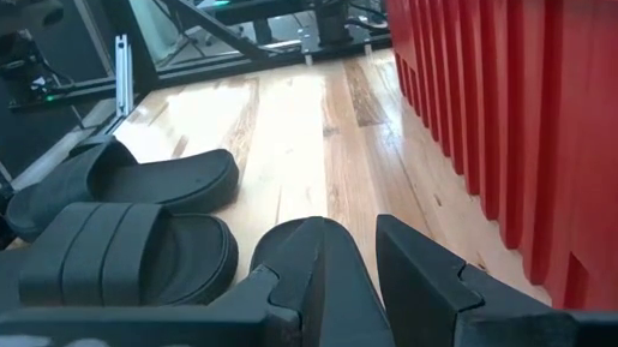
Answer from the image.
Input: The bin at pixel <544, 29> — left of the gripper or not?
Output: no
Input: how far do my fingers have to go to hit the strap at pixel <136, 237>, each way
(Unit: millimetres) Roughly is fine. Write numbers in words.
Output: left one hundred thirty-eight millimetres, down ninety-one millimetres, forward one hundred forty-three millimetres
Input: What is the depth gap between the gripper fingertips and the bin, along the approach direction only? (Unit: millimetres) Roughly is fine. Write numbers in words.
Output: sixty-five millimetres
